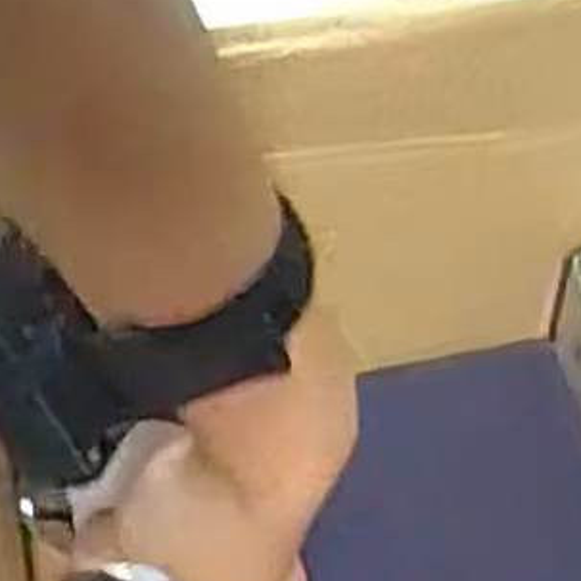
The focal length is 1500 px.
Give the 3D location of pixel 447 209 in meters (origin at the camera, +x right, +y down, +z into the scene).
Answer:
(0.056, -0.029, 0.531)

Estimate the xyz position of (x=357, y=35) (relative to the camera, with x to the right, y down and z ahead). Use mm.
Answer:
(20, -76, 444)

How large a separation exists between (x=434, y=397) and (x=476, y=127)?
0.128 m

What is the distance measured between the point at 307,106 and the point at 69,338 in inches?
5.00

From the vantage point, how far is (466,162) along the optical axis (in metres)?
0.511

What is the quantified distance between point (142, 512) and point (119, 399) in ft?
0.281

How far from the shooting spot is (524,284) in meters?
0.572

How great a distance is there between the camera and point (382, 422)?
572 millimetres

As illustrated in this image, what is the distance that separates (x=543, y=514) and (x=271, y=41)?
21.8cm

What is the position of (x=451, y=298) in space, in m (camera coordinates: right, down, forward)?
(0.062, 0.003, 0.572)

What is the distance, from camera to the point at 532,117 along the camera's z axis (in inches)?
19.53

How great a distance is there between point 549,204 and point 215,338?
20.0 cm

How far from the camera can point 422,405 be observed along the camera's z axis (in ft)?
1.894

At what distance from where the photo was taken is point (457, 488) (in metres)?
0.563

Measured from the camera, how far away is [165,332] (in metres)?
0.378

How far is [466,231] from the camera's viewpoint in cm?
54.2

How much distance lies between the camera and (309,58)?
45.0 centimetres

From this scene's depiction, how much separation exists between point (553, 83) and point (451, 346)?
5.63 inches
